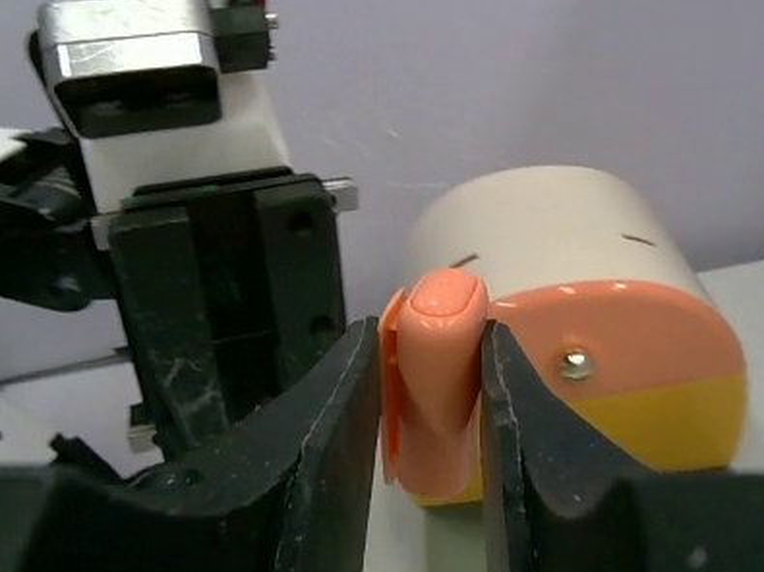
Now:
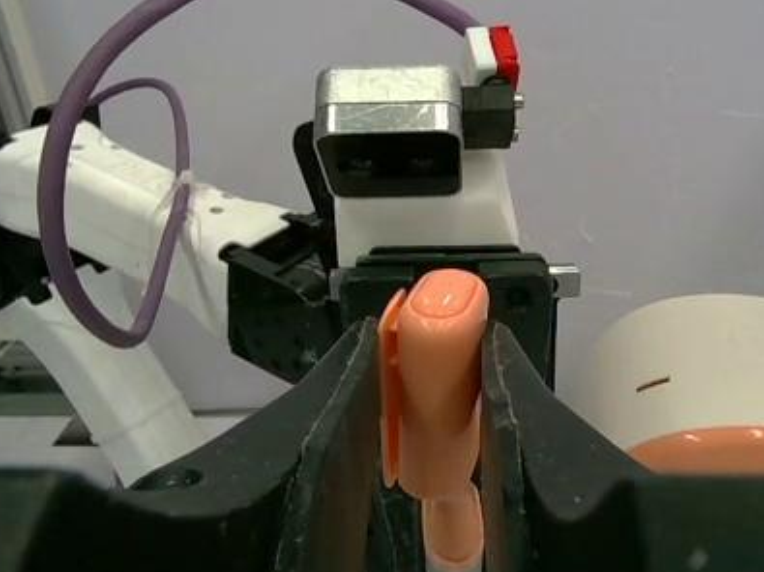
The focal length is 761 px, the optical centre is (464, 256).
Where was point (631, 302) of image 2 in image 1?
[446, 192]
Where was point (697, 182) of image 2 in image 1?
[491, 63]
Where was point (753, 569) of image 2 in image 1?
on the gripper
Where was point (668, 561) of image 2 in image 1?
on the gripper
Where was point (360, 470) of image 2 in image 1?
on the gripper
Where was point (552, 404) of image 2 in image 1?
on the gripper
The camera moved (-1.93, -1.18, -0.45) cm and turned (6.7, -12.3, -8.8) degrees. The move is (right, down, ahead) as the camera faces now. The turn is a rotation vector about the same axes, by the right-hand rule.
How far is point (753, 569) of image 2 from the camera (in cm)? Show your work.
In image 1: it moves with the camera, so can't triangulate
Depth: about 3.2 cm
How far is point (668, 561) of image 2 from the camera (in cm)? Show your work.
In image 1: it moves with the camera, so can't triangulate
Depth: about 3.2 cm
